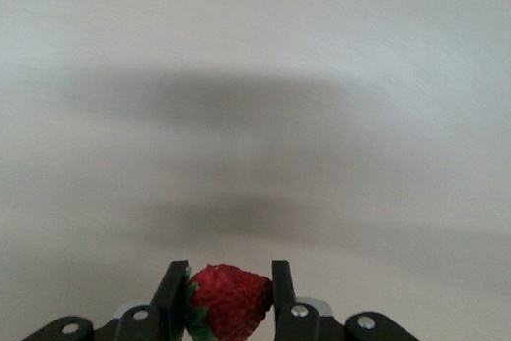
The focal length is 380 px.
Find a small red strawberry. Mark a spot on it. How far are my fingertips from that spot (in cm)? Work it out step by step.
Where the fingertips would meet: at (229, 279), depth ≈ 16.4 cm
Small red strawberry: at (229, 299), depth ≈ 13.2 cm
Ahead = object depth − fingertip depth = 13.2 − 16.4 = -3.2 cm
Right of the fingertips ≈ 0.2 cm
Down from the fingertips ≈ -0.5 cm
Total distance = √(ahead² + right² + down²) = √((-3.2)² + 0.2² + (-0.5)²) = 3.2 cm
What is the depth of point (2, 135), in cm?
27.1
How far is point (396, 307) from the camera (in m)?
0.247
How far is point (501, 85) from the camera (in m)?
0.217
